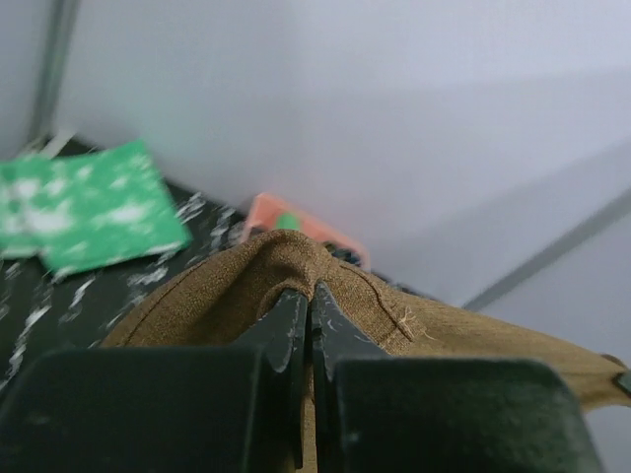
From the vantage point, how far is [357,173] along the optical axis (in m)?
0.856

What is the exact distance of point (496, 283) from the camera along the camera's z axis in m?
1.143

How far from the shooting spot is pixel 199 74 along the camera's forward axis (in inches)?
27.32

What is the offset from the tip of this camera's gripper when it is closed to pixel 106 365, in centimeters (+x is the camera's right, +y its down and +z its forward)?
(-1.6, -0.8, -11.6)

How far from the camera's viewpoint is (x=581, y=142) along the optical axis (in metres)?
0.809

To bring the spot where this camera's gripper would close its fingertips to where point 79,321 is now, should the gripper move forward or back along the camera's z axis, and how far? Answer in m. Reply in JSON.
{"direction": "forward", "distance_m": 0.402}

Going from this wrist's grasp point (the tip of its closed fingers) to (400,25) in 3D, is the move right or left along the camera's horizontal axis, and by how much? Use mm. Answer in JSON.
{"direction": "right", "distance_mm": 143}

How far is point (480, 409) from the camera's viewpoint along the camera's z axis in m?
0.031

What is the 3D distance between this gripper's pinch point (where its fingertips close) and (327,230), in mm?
795

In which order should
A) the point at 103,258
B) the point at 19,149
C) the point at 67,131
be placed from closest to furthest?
the point at 103,258 < the point at 19,149 < the point at 67,131

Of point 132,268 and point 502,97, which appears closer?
point 132,268

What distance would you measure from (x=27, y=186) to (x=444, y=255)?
3.058 feet

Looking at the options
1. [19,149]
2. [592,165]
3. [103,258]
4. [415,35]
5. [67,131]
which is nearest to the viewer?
[103,258]

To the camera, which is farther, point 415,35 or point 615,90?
point 615,90

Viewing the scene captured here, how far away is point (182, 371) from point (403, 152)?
0.830 m

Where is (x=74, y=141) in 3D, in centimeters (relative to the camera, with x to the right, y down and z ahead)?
(-49.3, -20.1, 77.4)

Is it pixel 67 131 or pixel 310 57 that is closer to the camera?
pixel 310 57

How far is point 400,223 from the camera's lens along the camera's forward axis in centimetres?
96.4

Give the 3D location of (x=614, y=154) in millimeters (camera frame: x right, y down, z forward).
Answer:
(652, -188, 831)

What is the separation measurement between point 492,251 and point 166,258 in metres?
0.832

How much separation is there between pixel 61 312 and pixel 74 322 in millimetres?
23

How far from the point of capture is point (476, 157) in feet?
2.729

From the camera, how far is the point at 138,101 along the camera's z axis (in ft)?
2.399

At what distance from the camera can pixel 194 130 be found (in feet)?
2.540

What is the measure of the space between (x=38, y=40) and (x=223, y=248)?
1.519 feet

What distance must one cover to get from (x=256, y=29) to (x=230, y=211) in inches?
15.69

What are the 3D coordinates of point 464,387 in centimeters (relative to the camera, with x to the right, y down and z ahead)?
(1.3, 1.3, 3.3)
